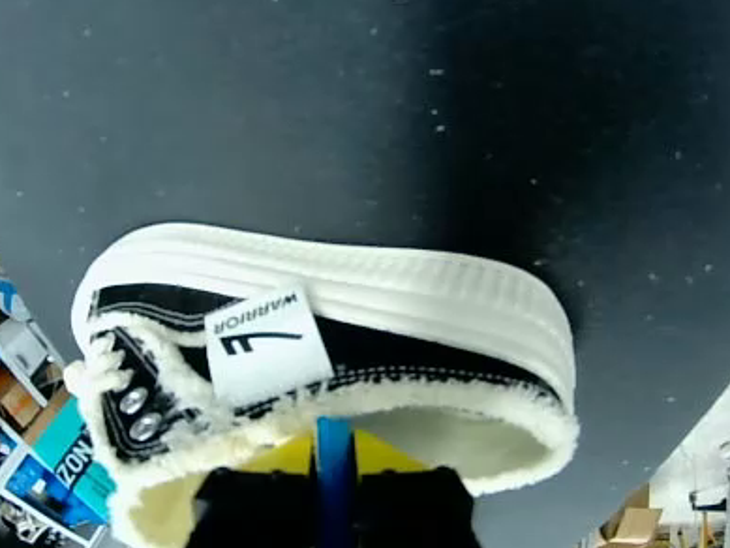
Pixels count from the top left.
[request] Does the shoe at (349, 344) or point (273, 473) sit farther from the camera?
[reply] The shoe at (349, 344) is further away.
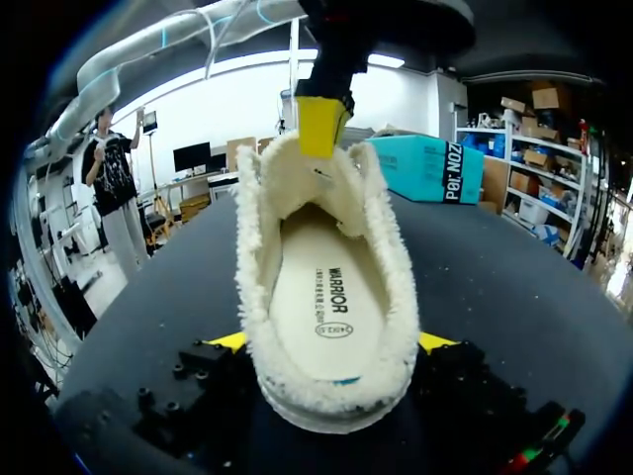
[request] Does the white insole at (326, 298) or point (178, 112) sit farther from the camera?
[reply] Point (178, 112) is further away.
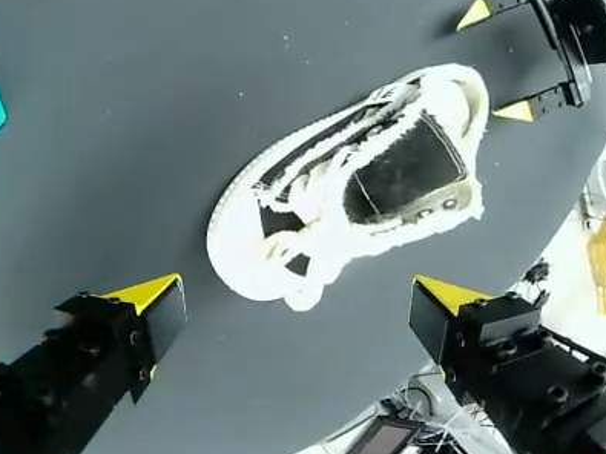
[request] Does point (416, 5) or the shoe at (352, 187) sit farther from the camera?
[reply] Point (416, 5) is further away.
